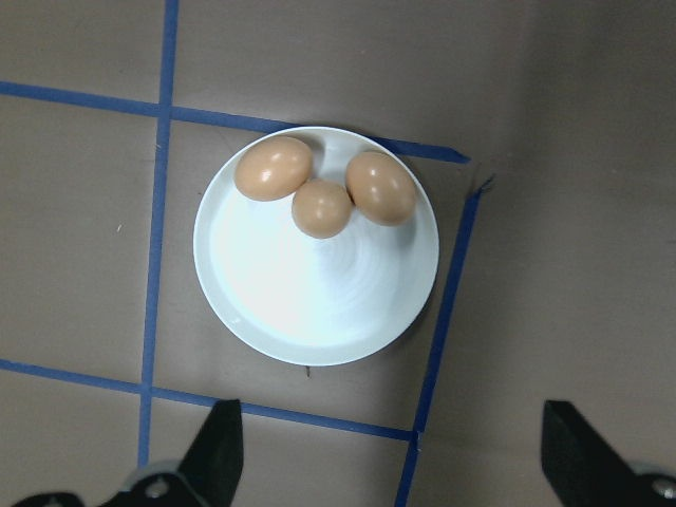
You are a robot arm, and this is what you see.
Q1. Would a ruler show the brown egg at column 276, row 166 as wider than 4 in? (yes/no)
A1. no

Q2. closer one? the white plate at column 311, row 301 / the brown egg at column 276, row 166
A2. the brown egg

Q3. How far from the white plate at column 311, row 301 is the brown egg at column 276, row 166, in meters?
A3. 0.113 m

